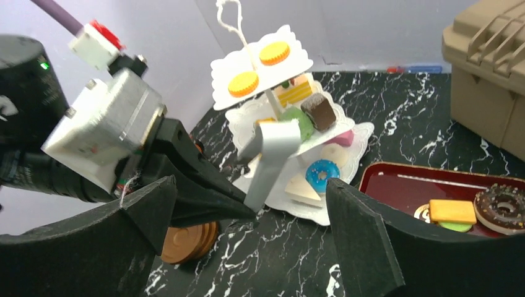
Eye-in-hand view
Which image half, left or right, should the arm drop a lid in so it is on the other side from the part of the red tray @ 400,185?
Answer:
left
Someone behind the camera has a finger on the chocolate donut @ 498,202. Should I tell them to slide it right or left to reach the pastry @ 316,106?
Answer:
left
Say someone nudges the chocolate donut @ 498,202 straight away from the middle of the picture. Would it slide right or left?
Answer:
right
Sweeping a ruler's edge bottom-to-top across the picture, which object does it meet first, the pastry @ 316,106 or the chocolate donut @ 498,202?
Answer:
the chocolate donut
